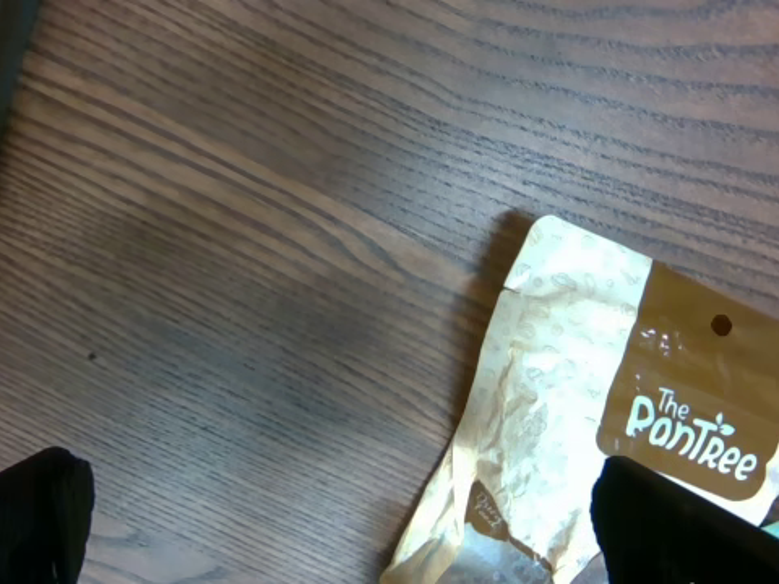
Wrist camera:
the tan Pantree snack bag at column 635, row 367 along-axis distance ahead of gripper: 7.4 cm
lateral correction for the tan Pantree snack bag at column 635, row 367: right
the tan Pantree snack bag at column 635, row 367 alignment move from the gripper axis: 9.9 cm right / 2.6 cm down
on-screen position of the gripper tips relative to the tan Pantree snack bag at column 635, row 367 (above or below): below
